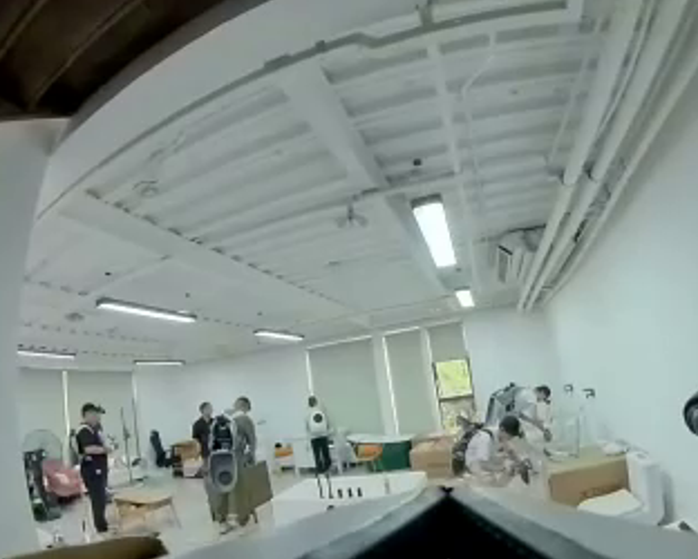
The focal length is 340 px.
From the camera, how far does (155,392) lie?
5259 millimetres

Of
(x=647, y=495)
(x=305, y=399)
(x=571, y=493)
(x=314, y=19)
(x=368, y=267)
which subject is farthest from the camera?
(x=305, y=399)

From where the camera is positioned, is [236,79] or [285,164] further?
[285,164]

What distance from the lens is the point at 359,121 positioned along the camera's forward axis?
71.42 inches

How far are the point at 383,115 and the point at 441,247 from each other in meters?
1.16

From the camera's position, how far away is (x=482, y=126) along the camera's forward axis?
181.7 cm

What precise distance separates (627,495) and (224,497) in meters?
4.56

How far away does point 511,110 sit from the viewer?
5.477ft

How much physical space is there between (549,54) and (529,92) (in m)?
0.26

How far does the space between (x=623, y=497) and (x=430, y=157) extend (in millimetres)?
2898

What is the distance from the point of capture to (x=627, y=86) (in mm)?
1012

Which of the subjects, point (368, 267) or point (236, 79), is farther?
point (368, 267)

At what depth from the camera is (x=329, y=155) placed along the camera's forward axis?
209.0 centimetres

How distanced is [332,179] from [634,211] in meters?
2.10

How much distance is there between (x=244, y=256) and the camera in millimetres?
3411

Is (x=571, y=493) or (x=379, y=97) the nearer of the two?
(x=379, y=97)

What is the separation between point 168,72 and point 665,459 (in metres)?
3.53

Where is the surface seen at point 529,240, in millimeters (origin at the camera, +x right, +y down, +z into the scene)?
(1783, -438, 3089)

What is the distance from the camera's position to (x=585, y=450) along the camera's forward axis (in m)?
2.35

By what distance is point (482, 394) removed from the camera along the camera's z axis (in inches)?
168.54

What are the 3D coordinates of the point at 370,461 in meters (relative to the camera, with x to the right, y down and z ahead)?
(0.235, 2.893, 4.955)

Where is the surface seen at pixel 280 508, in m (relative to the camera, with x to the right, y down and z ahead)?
(-0.810, 2.299, 3.082)

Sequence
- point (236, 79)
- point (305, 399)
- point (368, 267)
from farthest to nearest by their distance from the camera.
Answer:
point (305, 399) → point (368, 267) → point (236, 79)
